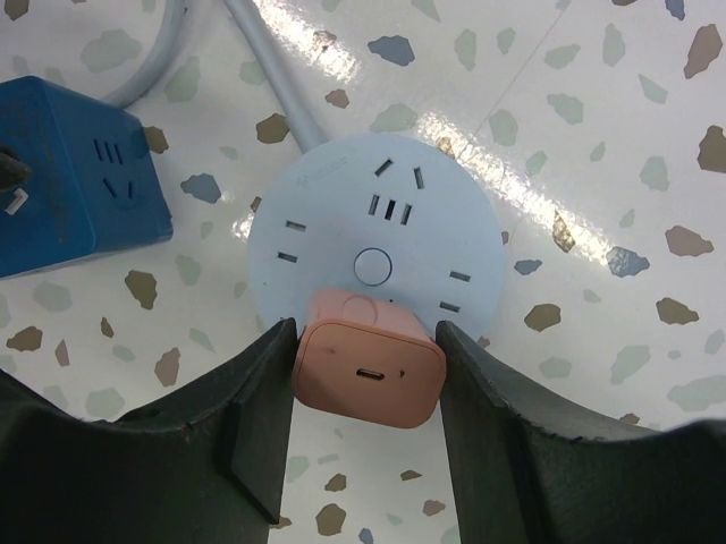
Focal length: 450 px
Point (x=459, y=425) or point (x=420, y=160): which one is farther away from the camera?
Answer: point (x=420, y=160)
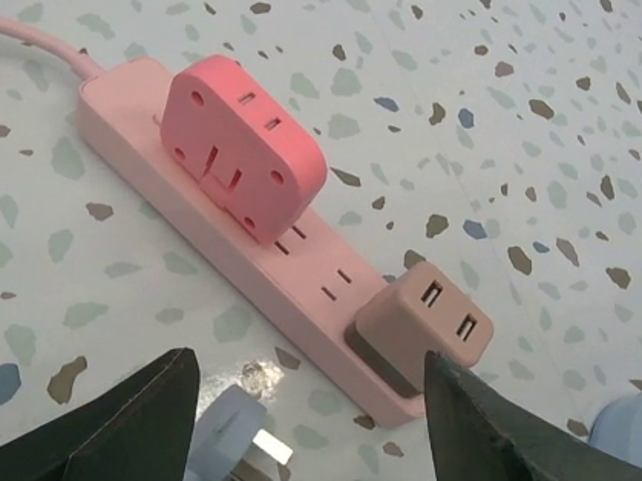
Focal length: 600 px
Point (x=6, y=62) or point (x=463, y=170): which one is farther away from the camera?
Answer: point (x=463, y=170)
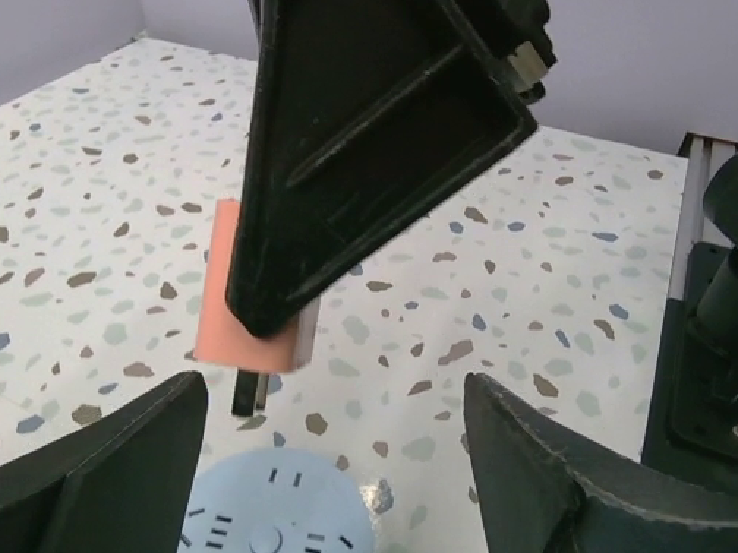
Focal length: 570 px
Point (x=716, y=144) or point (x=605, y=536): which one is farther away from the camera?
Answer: point (x=716, y=144)
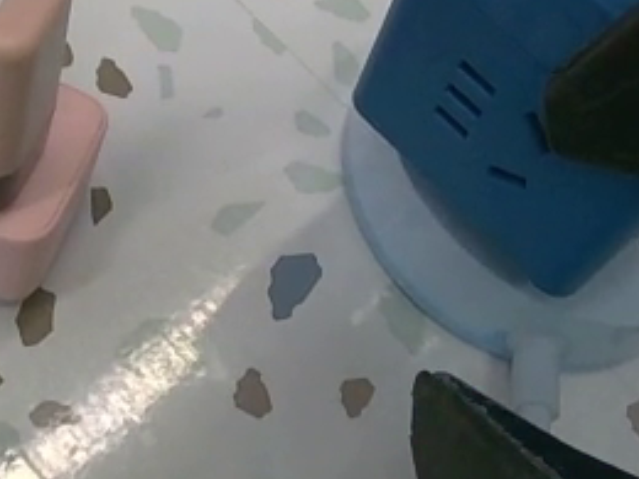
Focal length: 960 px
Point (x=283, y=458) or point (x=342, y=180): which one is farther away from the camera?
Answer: point (x=342, y=180)
